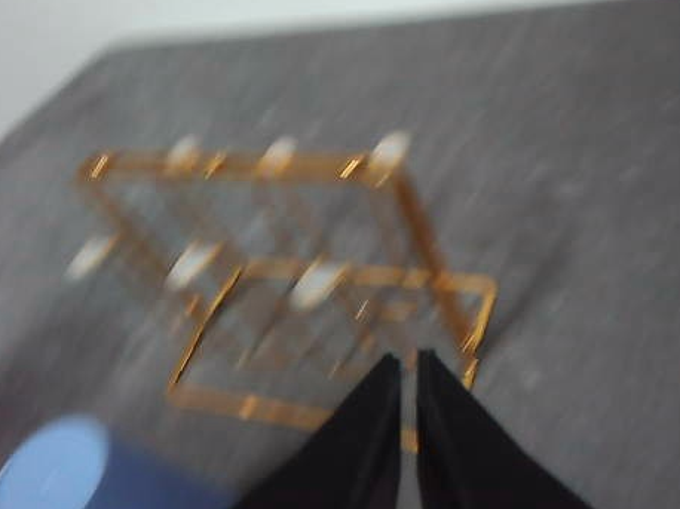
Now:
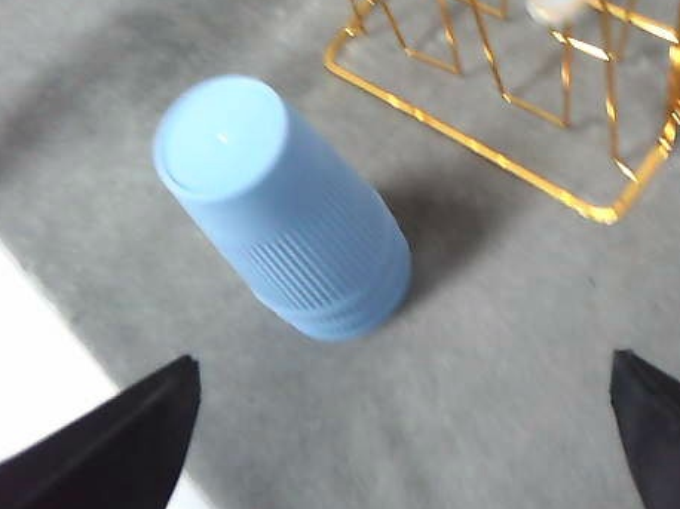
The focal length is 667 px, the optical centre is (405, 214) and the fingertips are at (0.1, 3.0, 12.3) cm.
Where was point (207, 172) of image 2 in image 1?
out of view
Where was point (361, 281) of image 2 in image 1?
out of view
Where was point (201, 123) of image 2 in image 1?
[27, 476]
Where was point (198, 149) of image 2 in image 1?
[23, 501]
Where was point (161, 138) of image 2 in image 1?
out of view
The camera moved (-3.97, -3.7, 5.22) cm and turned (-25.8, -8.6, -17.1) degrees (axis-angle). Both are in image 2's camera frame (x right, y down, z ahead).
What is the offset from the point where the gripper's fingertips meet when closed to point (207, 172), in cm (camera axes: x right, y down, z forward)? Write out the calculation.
In image 1: out of view, so can't triangulate
Estimated depth: about 25.9 cm
Right of the camera = (x - centre x) * depth / focal length = (207 - 405) * 25.9 / 667 = -7.7 cm
Down from the camera = (y - centre y) * depth / focal length = (172 - 214) * 25.9 / 667 = -1.6 cm
From the fingertips = (right, down, depth) - fingertips = (-7.7, -1.6, 25.9) - (0.1, 3.0, 12.3) = (-7.8, -4.6, 13.6) cm
Between the fingers? no
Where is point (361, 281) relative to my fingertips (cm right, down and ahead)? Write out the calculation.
In image 1: out of view, so can't triangulate
Estimated depth: about 33.5 cm
Right of the camera = (x - centre x) * depth / focal length = (361 - 405) * 33.5 / 667 = -2.2 cm
Down from the camera = (y - centre y) * depth / focal length = (281 - 214) * 33.5 / 667 = 3.4 cm
From the fingertips = (right, down, depth) - fingertips = (-2.2, 3.4, 33.5) - (0.1, 3.0, 12.3) = (-2.3, 0.4, 21.2) cm
Between the fingers? no
